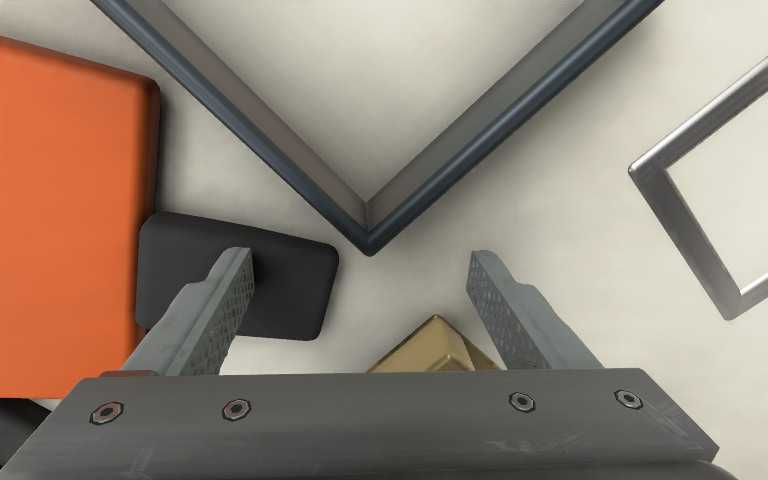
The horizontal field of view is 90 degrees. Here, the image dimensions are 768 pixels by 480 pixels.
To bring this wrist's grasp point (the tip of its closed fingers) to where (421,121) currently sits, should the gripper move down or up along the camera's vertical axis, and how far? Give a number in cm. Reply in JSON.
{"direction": "up", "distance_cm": 6.1}

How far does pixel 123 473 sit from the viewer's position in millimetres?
55

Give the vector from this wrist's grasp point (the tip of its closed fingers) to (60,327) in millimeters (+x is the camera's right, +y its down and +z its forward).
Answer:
(-127, 24, -2)

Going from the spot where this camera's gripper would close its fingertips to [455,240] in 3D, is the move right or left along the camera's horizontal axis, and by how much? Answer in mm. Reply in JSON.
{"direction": "right", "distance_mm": 42}

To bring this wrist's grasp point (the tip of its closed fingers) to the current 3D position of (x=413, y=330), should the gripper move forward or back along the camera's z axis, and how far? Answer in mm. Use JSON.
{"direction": "forward", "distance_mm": 34}

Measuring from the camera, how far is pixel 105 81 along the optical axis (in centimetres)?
12.9

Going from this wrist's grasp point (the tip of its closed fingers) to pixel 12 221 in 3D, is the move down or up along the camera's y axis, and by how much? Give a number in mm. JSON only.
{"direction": "up", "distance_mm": 19}

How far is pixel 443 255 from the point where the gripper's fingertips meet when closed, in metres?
0.041

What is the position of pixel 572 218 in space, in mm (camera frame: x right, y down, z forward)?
(87, -10, 178)

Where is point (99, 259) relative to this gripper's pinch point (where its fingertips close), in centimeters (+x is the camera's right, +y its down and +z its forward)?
(-10.4, -0.5, -1.0)

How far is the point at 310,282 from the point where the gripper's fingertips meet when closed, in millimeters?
25

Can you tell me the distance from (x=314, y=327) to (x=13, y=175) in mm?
125

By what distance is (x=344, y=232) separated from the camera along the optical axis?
0.133m

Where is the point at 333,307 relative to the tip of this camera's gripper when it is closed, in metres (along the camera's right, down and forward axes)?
(-0.016, 0.021, 0.025)

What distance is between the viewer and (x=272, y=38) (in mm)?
142

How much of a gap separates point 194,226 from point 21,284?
7.0cm

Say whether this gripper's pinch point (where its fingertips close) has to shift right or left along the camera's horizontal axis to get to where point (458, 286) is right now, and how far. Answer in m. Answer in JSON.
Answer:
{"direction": "right", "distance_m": 0.045}

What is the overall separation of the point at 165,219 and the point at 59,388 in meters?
0.098

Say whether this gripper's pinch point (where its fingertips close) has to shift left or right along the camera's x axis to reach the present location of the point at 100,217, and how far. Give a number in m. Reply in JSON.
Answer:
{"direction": "left", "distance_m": 0.099}

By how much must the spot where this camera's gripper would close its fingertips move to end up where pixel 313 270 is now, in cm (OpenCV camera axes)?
(-2.2, 0.1, 0.4)
